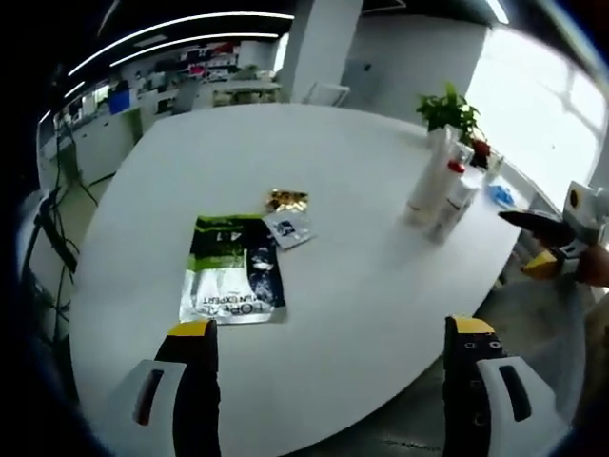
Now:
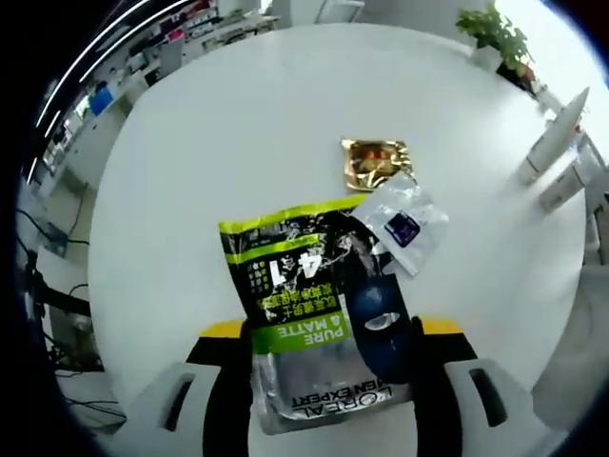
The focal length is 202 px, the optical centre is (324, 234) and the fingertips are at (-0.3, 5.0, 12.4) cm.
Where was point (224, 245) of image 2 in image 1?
[197, 223]
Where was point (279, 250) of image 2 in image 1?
[223, 229]
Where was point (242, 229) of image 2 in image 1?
[209, 219]
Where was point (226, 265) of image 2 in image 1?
[193, 232]
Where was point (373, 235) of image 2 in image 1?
[268, 229]
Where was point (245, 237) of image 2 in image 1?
[209, 222]
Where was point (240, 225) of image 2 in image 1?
[208, 217]
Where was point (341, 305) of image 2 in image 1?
[244, 253]
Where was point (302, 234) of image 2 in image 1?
[236, 225]
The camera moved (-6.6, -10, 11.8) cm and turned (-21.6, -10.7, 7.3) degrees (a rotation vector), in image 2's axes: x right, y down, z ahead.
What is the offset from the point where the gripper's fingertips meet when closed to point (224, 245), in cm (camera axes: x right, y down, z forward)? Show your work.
Match in image 1: (197, 223)
Lens distortion: large, but it mostly cancels out here
With the camera's turn undone = (197, 223) rotated by (21.6, 10.7, -7.3) degrees = (232, 161)
Shift in y = 161 − 245 = -84 px
Pixels from centre = 161 − 234 = -73 px
Depth = (focal length × move down − pixels from centre × move ahead) / shift = (202 × (-10) − (-73) × 11.8) / (-84) = (-2020 − (-861.4)) / (-84) = -1158.6 / (-84) = 13.8 cm
Right of the camera ≈ -7.5 cm
Down from the camera ≈ 0.8 cm
Offset = (right, down, depth) − fingertips = (-7.5, 0.8, 13.8) − (-0.3, 5.0, 12.4) = (-7.2, -4.2, 1.4) cm
Between the fingers? no
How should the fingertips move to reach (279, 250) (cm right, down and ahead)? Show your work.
Match in image 1: (223, 229)
Lens distortion: small
With the camera's turn undone = (223, 229) rotated by (21.6, 10.7, -7.3) degrees = (257, 163)
Shift in y = 163 − 250 = -87 px
Pixels from centre = 163 − 234 = -71 px
Depth = (focal length × move down − pixels from centre × move ahead) / shift = (202 × (-10) − (-71) × 11.8) / (-87) = (-2020 − (-837.8)) / (-87) = -1182.2 / (-87) = 13.6 cm
Right of the camera = (x − centre x) × depth / focal length = (279 − 324) × 13.6 / 202 = -3.0 cm
Down from the camera = (y − centre y) × depth / focal length = (250 − 234) × 13.6 / 202 = 1.1 cm
Offset = (right, down, depth) − fingertips = (-3.0, 1.1, 13.6) − (-0.3, 5.0, 12.4) = (-2.7, -3.9, 1.2) cm
Between the fingers? no
